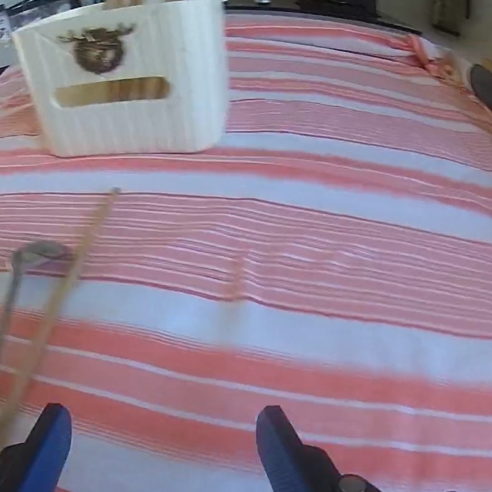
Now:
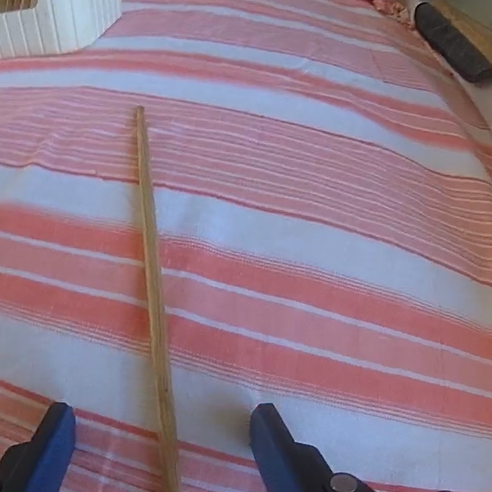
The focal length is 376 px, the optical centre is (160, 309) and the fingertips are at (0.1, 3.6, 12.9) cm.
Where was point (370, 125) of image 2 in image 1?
out of view
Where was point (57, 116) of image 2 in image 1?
[238, 235]
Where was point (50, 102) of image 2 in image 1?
[221, 216]
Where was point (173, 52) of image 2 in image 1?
[310, 154]
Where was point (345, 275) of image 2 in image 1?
out of view
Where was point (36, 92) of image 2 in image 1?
[192, 201]
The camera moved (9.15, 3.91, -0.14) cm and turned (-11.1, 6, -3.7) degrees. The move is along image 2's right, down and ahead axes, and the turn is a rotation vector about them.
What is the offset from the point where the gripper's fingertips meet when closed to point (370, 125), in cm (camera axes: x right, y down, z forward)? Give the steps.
In image 1: out of view, so can't triangulate
Depth by eye ≈ 20.1 cm
Right of the camera ≈ 14.1 cm
Down from the camera ≈ -12.4 cm
From the fingertips = (right, down, depth) - fingertips = (14.1, -12.4, 20.1) - (0.1, 3.6, 12.9) = (14.0, -16.0, 7.2) cm
Would the fingertips close on that exact spot? no
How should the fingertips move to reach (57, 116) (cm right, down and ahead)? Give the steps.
In image 1: (238, 235)
Lens distortion: too large to triangulate
Depth by eye ≈ 20.7 cm
Right of the camera ≈ -6.5 cm
Down from the camera ≈ -12.1 cm
From the fingertips = (right, down, depth) - fingertips = (-6.5, -12.1, 20.7) - (0.1, 3.6, 12.9) = (-6.6, -15.7, 7.8) cm
Would the fingertips close on that exact spot? no
